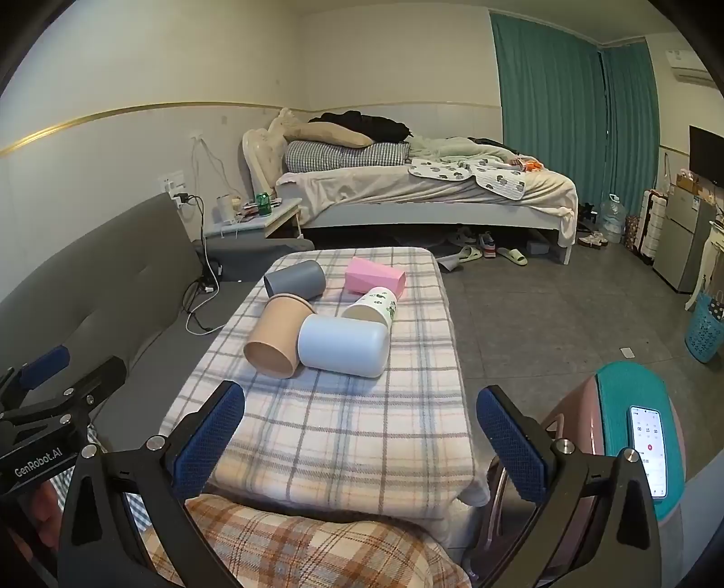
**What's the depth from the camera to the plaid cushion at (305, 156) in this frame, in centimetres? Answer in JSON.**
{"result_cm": 169}

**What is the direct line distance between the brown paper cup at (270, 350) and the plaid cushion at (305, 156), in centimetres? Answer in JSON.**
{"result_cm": 175}

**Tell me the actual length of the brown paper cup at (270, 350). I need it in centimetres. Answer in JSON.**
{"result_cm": 12}

